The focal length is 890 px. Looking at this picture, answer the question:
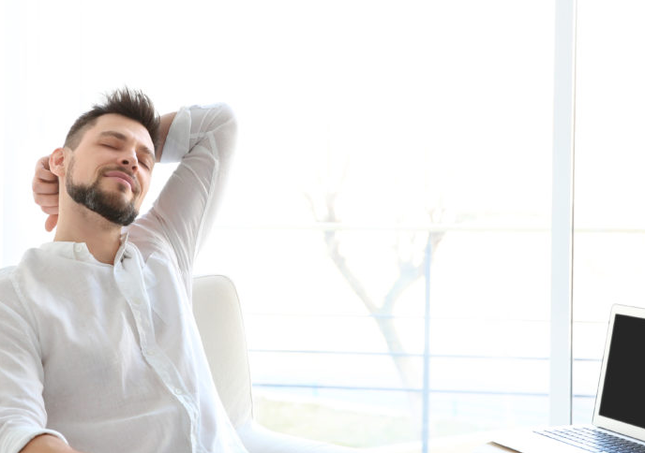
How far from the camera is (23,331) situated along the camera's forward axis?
1491 mm

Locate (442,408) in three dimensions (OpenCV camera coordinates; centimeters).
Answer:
(55, 83, 407)

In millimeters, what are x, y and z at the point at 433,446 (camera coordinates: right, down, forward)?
(460, 914, 3684)

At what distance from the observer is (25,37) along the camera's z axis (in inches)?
104

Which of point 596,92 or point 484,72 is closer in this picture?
point 596,92

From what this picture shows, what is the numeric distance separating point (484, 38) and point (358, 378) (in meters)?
1.65

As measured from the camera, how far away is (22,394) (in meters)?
1.40

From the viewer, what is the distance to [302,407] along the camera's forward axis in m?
4.17

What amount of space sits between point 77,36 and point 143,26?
0.67 feet

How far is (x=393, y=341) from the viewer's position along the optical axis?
14.4ft

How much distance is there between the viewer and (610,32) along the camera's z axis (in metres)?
2.72

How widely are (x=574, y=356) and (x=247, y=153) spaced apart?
156 centimetres

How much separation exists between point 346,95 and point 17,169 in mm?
1577

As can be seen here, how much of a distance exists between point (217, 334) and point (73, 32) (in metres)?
1.18

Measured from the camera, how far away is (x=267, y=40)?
122 inches

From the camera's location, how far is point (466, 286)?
4116mm

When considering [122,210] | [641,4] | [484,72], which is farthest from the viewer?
[484,72]

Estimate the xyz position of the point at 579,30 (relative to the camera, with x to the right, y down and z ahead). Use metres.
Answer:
(0.74, -0.57, 2.59)

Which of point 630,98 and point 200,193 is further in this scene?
point 630,98

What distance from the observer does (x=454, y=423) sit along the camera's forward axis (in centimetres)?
404

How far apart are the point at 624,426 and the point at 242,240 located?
2577 mm

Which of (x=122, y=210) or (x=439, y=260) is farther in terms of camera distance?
(x=439, y=260)

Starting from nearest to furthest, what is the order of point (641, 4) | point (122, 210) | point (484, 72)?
point (122, 210)
point (641, 4)
point (484, 72)
